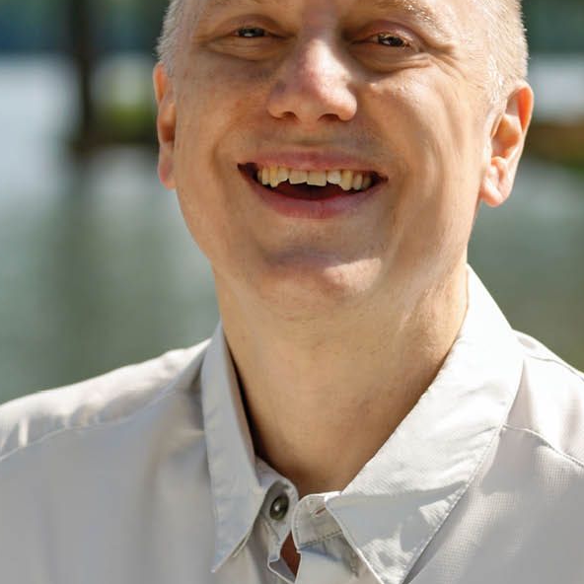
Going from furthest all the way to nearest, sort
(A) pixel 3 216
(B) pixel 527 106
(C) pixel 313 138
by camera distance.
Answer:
(A) pixel 3 216, (B) pixel 527 106, (C) pixel 313 138

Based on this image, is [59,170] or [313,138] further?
[59,170]

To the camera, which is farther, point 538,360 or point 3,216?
point 3,216

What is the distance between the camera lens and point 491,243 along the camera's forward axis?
1320 cm

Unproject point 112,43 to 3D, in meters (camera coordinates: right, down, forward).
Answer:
(-1.93, -2.67, 15.24)

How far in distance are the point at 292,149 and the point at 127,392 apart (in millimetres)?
378

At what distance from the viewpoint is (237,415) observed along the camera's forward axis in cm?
138

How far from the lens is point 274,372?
1350 millimetres

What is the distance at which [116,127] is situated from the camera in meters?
14.9

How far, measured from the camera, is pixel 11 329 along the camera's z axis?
1080 centimetres

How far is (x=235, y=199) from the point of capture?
1277 mm

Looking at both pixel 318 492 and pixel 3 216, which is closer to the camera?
pixel 318 492

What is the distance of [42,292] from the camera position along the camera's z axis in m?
11.7

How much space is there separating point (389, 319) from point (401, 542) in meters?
0.20

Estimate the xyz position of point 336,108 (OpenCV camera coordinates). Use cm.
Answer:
(4, -16, 122)

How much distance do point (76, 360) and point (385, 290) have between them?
884 cm

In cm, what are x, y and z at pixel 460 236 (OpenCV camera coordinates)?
(16, -5, 131)

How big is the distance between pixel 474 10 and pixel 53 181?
13.9 m

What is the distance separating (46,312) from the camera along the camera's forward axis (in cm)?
1113

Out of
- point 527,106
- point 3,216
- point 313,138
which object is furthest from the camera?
point 3,216

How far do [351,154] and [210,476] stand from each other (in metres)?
0.35

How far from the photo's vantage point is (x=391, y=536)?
4.12 feet

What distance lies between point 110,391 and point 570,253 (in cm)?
1181
